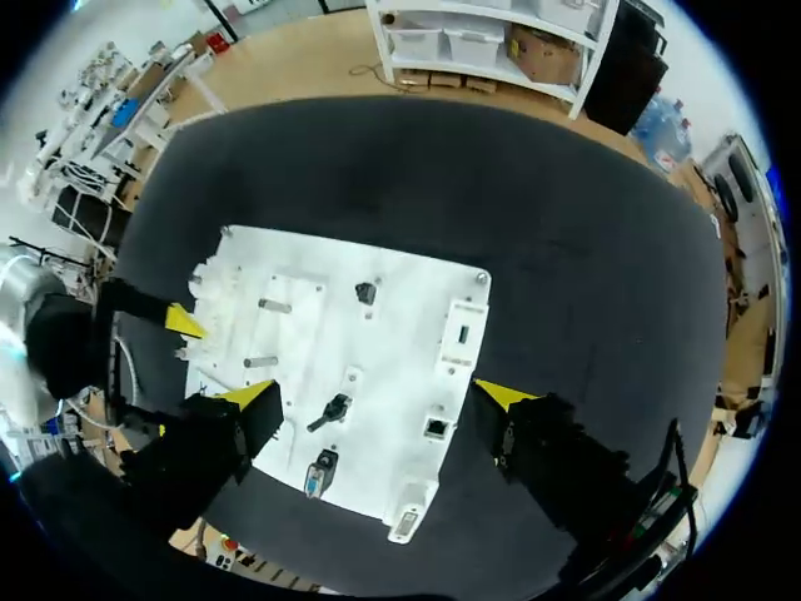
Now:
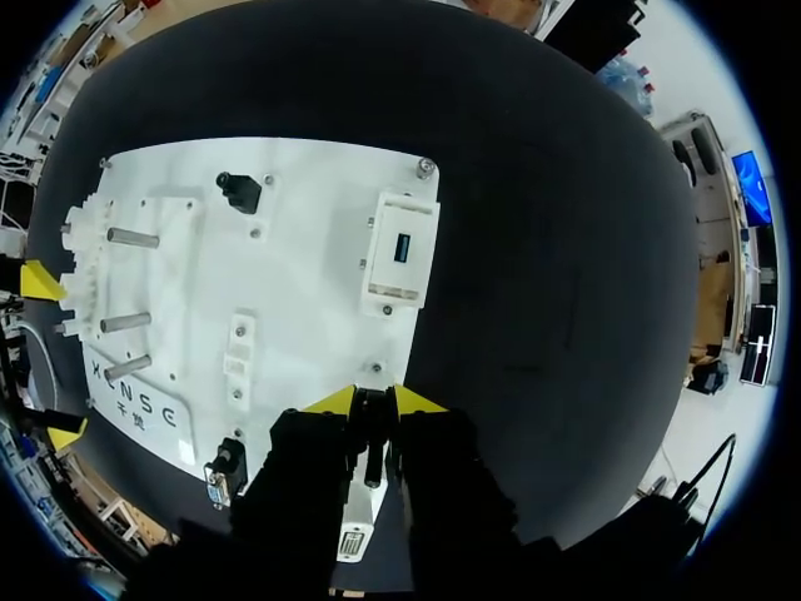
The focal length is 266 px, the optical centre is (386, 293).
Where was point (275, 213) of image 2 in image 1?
[383, 304]
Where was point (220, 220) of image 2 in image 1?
[343, 304]
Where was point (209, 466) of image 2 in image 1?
[313, 465]
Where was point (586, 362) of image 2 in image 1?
[598, 414]
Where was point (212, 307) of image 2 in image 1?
[331, 360]
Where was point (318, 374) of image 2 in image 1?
[402, 410]
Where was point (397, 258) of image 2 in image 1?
[460, 340]
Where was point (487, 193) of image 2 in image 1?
[524, 292]
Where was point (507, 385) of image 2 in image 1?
hidden
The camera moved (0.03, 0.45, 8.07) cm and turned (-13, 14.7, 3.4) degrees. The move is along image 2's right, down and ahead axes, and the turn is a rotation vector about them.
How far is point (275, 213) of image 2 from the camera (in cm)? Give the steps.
Same point in image 1: (383, 304)
Lens distortion: too large to triangulate
Depth: about 13.1 cm
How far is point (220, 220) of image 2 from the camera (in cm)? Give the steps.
Same point in image 1: (343, 304)
Lens distortion: too large to triangulate
Depth: about 12.9 cm
